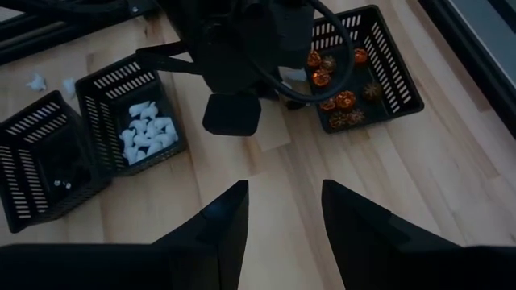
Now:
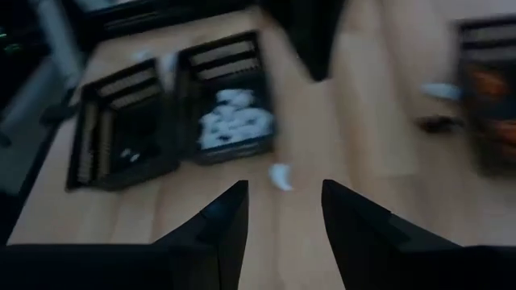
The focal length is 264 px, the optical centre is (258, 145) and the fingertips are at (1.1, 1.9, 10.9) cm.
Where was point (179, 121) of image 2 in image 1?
[97, 142]
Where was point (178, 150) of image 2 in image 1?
[107, 168]
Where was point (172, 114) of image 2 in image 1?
[89, 137]
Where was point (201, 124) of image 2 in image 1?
[122, 141]
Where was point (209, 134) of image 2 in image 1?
[130, 149]
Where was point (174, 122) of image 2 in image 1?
[93, 145]
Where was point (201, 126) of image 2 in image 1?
[123, 142]
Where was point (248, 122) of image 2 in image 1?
[160, 131]
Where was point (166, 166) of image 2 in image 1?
[101, 185]
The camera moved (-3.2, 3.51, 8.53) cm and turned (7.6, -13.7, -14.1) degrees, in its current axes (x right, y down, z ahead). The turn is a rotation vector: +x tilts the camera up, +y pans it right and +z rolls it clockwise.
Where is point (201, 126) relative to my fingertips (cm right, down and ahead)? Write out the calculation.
In image 1: (123, 142)
Lens distortion: small
With the camera's turn undone = (123, 142) rotated by (-7.6, 13.7, 14.1) degrees = (195, 153)
Parallax in y = 153 - 126 = 27 px
Pixels from centre = 153 - 145 = 8 px
Depth = (focal length * move down - pixels from centre * move ahead) / parallax = (264 * 3.51 - 8 * 8.53) / 27 = (926.64 - 68.24) / 27 = 858.4 / 27 = 31.8 cm
Right of the camera = (x - centre x) * depth / focal length = (201 - 258) * 31.8 / 264 = -6.9 cm
Down from the camera = (y - centre y) * depth / focal length = (126 - 145) * 31.8 / 264 = -2.3 cm
From the fingertips = (right, down, depth) - fingertips = (-6.9, -2.3, 31.8) - (1.1, 1.9, 10.9) = (-8.0, -4.2, 20.9) cm
Between the fingers? no
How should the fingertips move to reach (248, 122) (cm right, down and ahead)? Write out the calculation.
In image 1: (160, 131)
Lens distortion: small
With the camera's turn undone = (160, 131) rotated by (-7.6, 13.7, 14.1) degrees = (229, 151)
Parallax in y = 151 - 122 = 29 px
Pixels from centre = 151 - 145 = 6 px
Depth = (focal length * move down - pixels from centre * move ahead) / parallax = (264 * 3.51 - 6 * 8.53) / 29 = (926.64 - 51.18) / 29 = 875.46 / 29 = 30.2 cm
Right of the camera = (x - centre x) * depth / focal length = (248 - 258) * 30.2 / 264 = -1.1 cm
Down from the camera = (y - centre y) * depth / focal length = (122 - 145) * 30.2 / 264 = -2.6 cm
From the fingertips = (right, down, depth) - fingertips = (-1.1, -2.6, 30.2) - (1.1, 1.9, 10.9) = (-2.2, -4.5, 19.3) cm
Between the fingers? no
